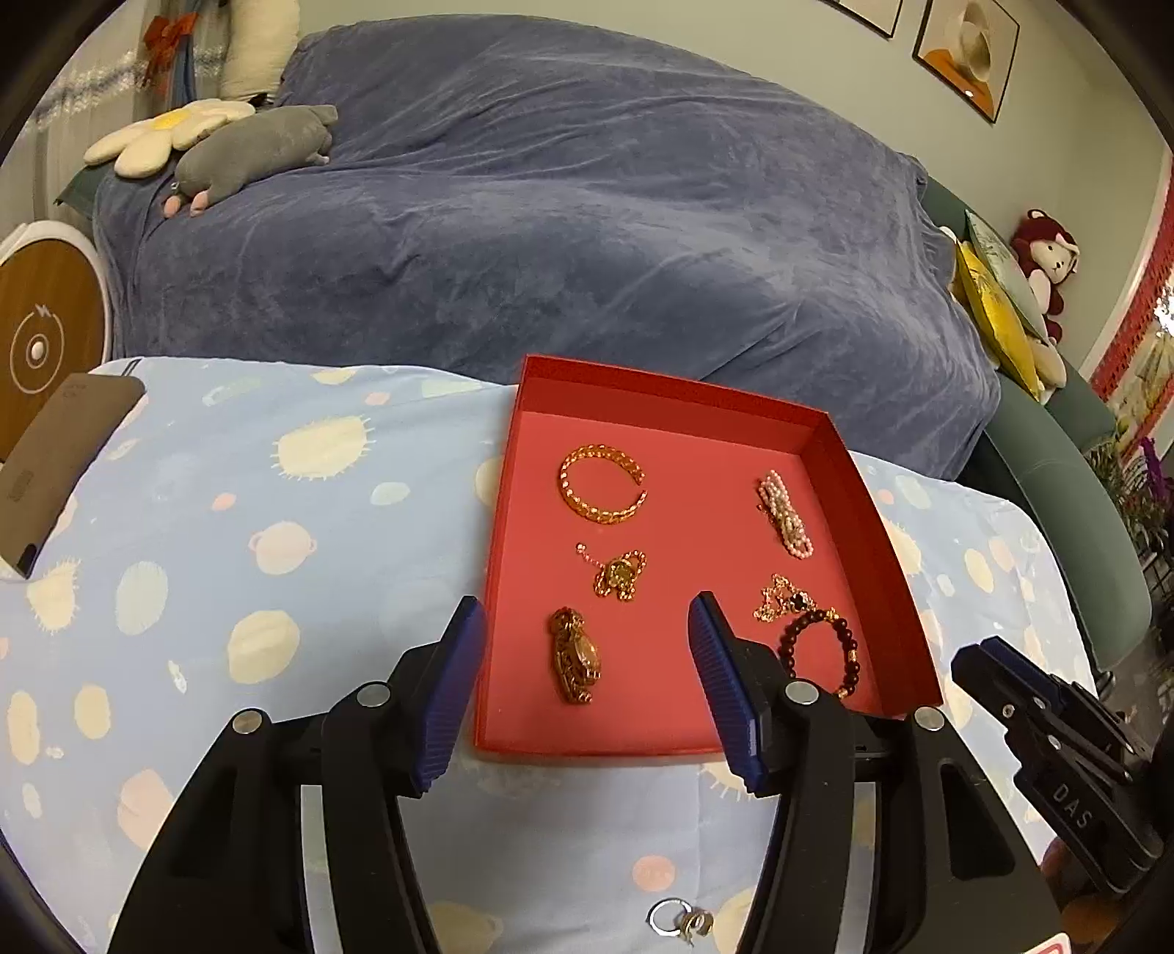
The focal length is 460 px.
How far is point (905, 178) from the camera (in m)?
0.960
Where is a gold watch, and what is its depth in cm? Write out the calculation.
Pixel: (574, 655)
Edge pixels: (552, 658), (598, 652)
Size in the image = sqrt((598 - 552)^2 + (658 - 652)^2) = 46 px
True size: about 2.2 cm
Distance = focal length * true size / size in the image = 460 * 2.2 / 46 = 22.0 cm
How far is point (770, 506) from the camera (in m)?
0.307
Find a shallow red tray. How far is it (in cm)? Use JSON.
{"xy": [697, 563], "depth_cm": 27.0}
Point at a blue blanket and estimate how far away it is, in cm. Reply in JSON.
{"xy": [551, 221], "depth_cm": 65.3}
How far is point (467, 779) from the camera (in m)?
0.165
